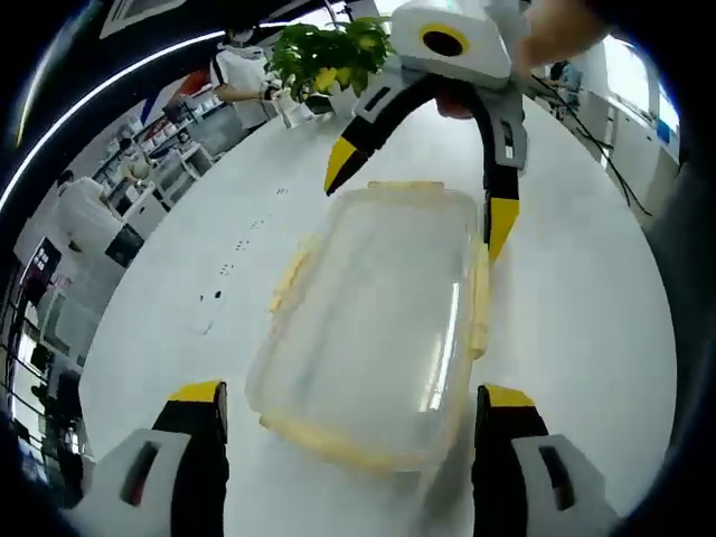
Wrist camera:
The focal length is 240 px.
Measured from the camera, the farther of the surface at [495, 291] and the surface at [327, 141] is the surface at [327, 141].
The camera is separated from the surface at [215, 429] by 2.5 inches.
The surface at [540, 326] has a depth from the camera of 5.6 inches.
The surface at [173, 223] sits 20.2 inches from the camera.
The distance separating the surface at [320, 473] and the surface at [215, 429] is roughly 4.3 inches.
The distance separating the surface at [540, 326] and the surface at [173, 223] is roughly 30.7 inches.
